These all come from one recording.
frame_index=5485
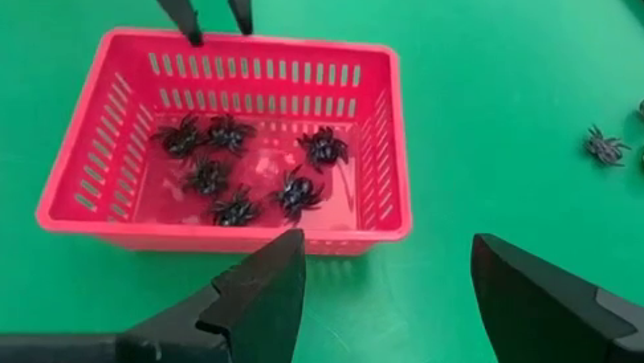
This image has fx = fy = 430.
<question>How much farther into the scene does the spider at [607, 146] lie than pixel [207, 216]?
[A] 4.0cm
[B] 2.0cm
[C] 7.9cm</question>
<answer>[A] 4.0cm</answer>
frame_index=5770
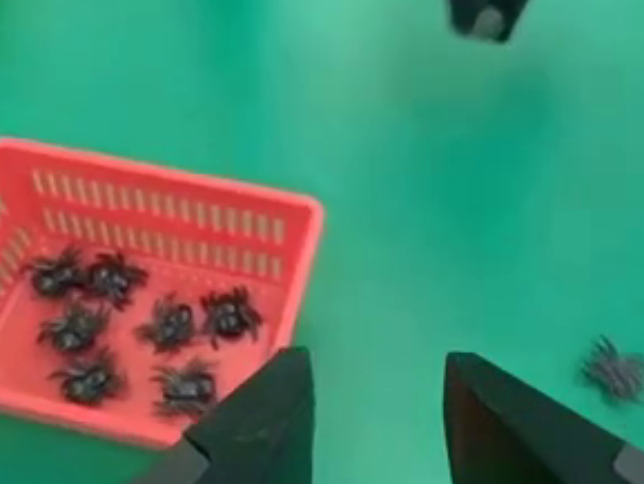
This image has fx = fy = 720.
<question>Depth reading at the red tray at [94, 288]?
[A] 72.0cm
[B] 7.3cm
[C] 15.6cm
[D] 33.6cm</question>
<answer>[D] 33.6cm</answer>
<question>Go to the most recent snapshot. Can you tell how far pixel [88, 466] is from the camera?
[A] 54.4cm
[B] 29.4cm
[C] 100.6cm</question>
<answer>[B] 29.4cm</answer>
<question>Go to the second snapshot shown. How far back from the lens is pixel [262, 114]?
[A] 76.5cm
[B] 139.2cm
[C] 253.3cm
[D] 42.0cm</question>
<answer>[D] 42.0cm</answer>
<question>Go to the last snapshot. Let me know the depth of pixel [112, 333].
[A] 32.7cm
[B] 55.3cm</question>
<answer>[A] 32.7cm</answer>
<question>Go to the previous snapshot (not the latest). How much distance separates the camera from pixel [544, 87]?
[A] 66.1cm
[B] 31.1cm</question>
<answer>[B] 31.1cm</answer>
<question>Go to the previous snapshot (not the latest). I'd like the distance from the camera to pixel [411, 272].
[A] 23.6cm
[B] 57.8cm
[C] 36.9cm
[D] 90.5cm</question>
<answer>[A] 23.6cm</answer>
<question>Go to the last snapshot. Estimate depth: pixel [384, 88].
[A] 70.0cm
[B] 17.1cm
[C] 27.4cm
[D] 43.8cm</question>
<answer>[D] 43.8cm</answer>
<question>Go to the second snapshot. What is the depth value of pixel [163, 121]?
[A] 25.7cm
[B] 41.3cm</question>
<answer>[B] 41.3cm</answer>
